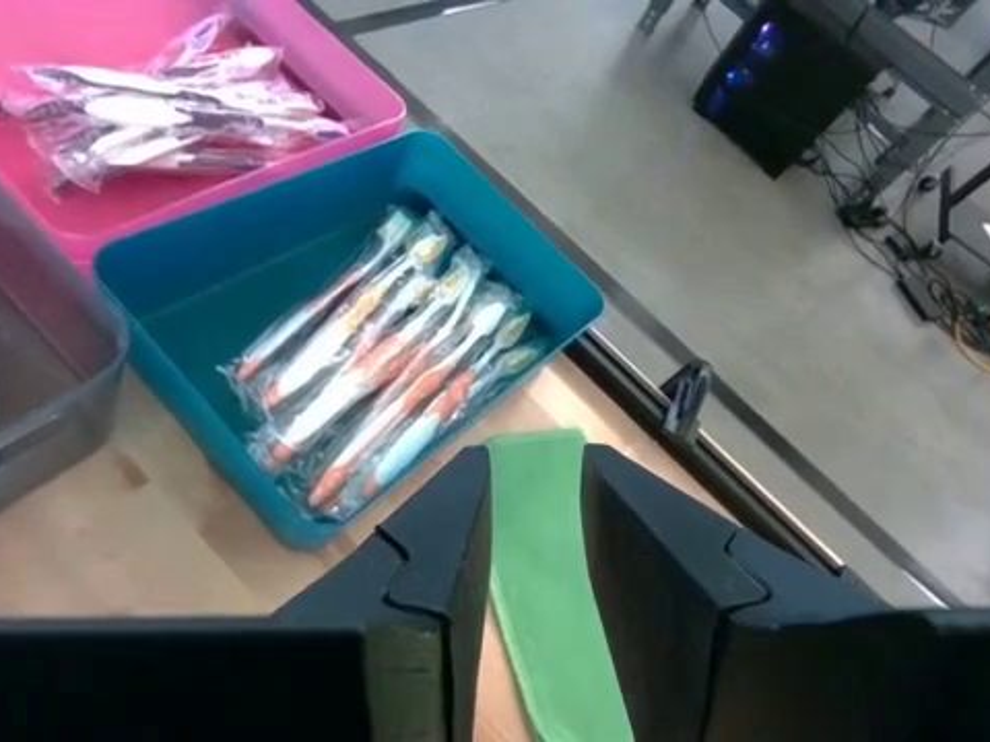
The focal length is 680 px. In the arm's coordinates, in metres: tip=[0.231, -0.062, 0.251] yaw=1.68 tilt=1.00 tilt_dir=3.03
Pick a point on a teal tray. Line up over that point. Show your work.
Teal tray: at (215, 271)
Where the gripper would land: (329, 708)
Offset right in the image ≈ -0.102 m
Offset up in the image ≈ 0.232 m
Image right, in the arm's axes = (cos(yaw), sin(yaw)) = (cos(1.68), sin(1.68)) = (-0.109, 0.994)
Image up, in the arm's axes = (-sin(yaw), cos(yaw)) = (-0.994, -0.109)
Move = offset right * image right + offset up * image up = -0.102 * (-0.109, 0.994) + 0.232 * (-0.994, -0.109) = (-0.219, -0.127) m
Goal = tip + move = (0.231, -0.062) + (-0.219, -0.127) = (0.012, -0.189) m
Length of the move = sqrt((-0.219)^2 + (-0.127)^2) = 0.253 m
Lined up before the move (within 0.02 m)? 0.253 >= 0.02, so no
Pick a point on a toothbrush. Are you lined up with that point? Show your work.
Toothbrush: at (386, 240)
Where the gripper would land: (329, 708)
Offset right in the image ≈ -0.002 m
Offset up in the image ≈ 0.296 m
Image right, in the arm's axes = (cos(yaw), sin(yaw)) = (cos(1.68), sin(1.68)) = (-0.109, 0.994)
Image up, in the arm's axes = (-sin(yaw), cos(yaw)) = (-0.994, -0.109)
Move = offset right * image right + offset up * image up = -0.002 * (-0.109, 0.994) + 0.296 * (-0.994, -0.109) = (-0.294, -0.034) m
Goal = tip + move = (0.231, -0.062) + (-0.294, -0.034) = (-0.063, -0.096) m
Length of the move = sqrt((-0.294)^2 + (-0.034)^2) = 0.296 m
Lined up (within 0.02 m)? 0.296 >= 0.02, so no
